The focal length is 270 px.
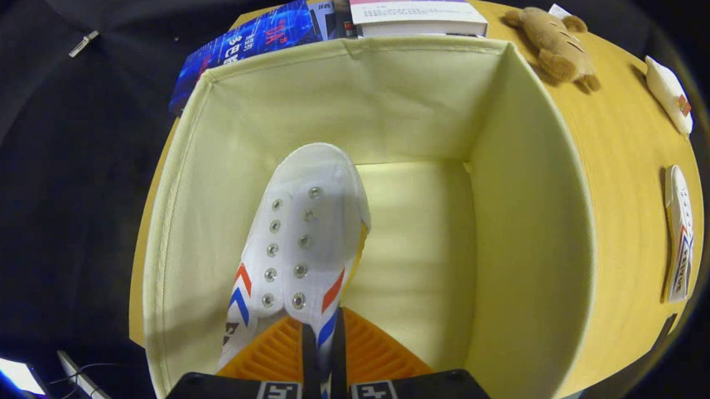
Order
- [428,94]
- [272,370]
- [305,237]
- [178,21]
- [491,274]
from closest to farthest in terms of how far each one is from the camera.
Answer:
[272,370] → [305,237] → [428,94] → [491,274] → [178,21]

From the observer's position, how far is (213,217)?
0.15 meters

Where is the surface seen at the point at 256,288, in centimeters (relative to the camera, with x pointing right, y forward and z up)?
(-5.1, 12.9, -5.4)

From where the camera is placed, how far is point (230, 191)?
0.17 m

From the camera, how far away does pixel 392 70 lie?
14.5 centimetres

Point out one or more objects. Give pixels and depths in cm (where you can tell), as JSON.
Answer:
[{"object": "white shoe", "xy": [303, 243], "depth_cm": 13.5}, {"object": "open storage box", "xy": [518, 226], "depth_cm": 14.9}, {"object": "desk", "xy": [627, 209]}, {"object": "plush toy", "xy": [557, 48]}]

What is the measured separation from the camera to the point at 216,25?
55.0 cm

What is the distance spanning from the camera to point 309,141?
0.22 meters

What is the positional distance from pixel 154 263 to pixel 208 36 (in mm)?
833

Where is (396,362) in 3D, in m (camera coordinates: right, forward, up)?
(0.017, 0.083, -0.069)

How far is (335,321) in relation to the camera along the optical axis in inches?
4.59

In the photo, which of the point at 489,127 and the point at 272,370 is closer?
the point at 272,370

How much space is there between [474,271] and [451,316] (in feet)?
0.17

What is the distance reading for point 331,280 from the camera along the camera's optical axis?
0.406 ft

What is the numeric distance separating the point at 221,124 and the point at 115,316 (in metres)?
0.77

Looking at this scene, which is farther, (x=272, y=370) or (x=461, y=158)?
(x=461, y=158)

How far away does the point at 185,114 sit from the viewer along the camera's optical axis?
13.0 cm

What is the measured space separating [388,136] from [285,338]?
185 mm
